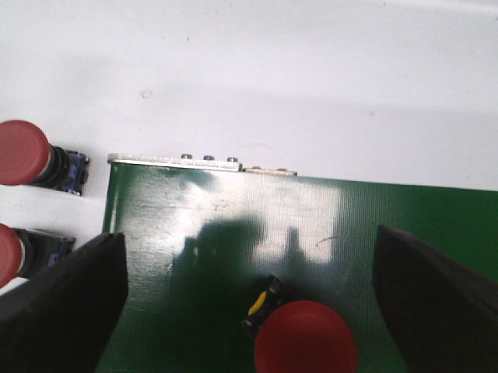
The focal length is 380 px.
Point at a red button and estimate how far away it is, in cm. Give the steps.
Position in the image: (25, 147)
Edges: (24, 121), (24, 183)
Size in pixels = 183 - 121 = 62 px
Actual size: about 3.5 cm
Depth = focal length * actual size / size in pixels = 380 * 3.5 / 62 = 21.5 cm
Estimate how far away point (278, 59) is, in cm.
31.1
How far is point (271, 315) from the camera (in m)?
0.17
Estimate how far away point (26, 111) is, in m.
0.29
